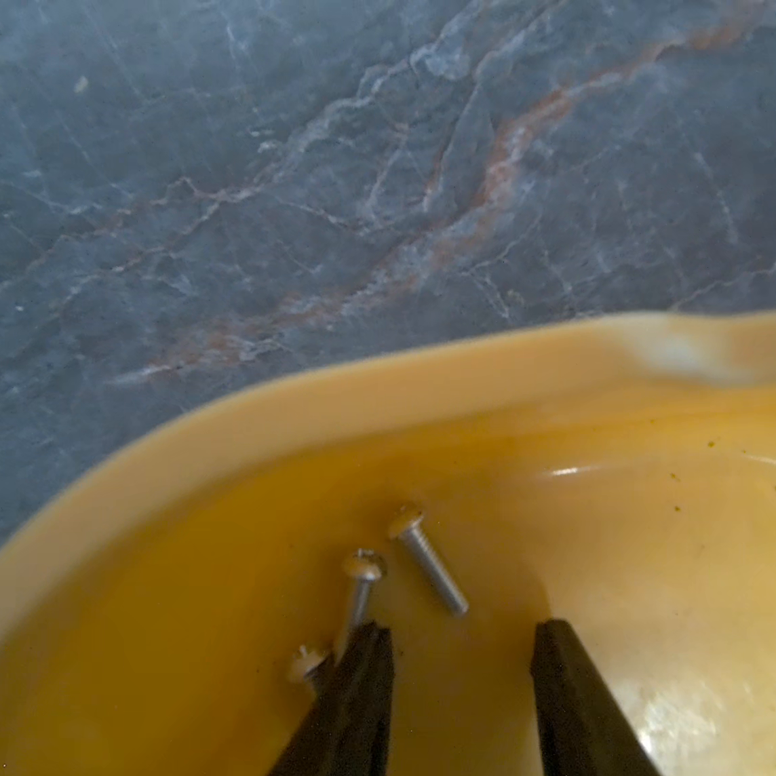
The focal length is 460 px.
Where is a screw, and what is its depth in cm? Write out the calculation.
Location: (406, 527)
Edge pixels: (400, 513), (450, 612)
Apparent size = sqrt((450 - 400)^2 + (612 - 513)^2) = 111 px
Actual size ≈ 2.2 cm
Distance = focal length * actual size / apparent size = 460 * 2.2 / 111 = 9.1 cm
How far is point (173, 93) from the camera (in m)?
0.106
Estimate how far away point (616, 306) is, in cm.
10.5
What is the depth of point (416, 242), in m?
0.105
